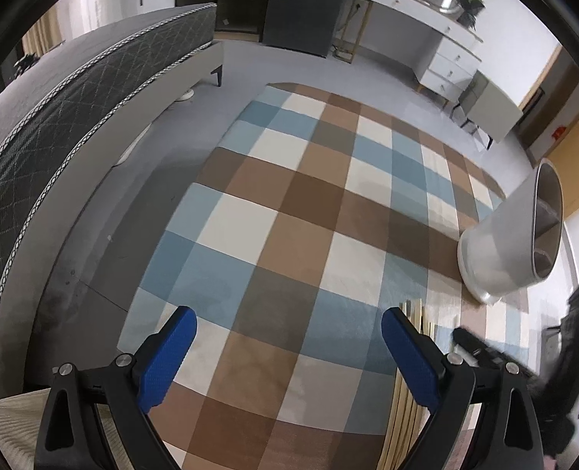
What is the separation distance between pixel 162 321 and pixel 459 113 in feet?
6.891

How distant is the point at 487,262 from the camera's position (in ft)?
0.654

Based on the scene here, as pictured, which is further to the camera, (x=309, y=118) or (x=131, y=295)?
(x=131, y=295)

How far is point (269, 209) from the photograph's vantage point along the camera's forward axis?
0.243 metres

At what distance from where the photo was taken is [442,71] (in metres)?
1.106

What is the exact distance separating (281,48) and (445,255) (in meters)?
1.738

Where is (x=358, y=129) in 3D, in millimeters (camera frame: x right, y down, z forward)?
(109, -169, 341)

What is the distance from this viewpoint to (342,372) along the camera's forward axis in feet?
0.588

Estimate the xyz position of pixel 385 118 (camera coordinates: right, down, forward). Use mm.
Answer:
(178, -220, 379)

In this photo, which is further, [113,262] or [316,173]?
[113,262]

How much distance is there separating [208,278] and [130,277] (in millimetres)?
451

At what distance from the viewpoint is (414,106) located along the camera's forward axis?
1215mm

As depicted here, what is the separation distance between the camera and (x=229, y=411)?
150mm

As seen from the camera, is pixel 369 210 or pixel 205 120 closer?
pixel 369 210

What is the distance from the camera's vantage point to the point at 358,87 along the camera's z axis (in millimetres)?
1154

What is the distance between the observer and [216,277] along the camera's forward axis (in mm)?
202

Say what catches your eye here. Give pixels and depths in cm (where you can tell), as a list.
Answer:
- cabinet [492,108]
- chopsticks [404,411]: 16.3 cm
- dark quilted bed [58,119]
- holder [508,238]
- white dresser [442,50]

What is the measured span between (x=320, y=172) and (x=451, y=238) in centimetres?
20.1
